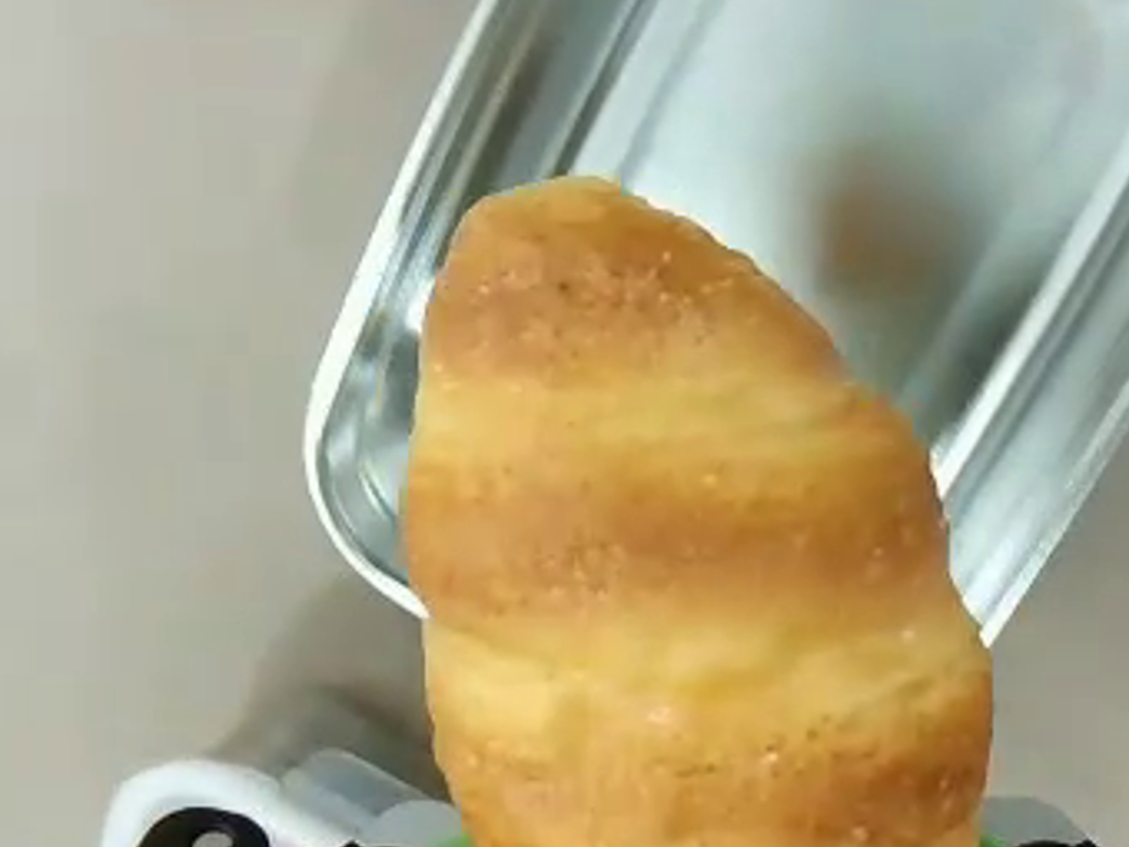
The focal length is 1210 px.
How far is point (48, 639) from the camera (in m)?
0.30
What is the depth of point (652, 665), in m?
0.09
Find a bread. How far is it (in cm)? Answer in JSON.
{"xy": [708, 679], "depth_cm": 8.6}
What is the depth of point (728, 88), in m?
0.24
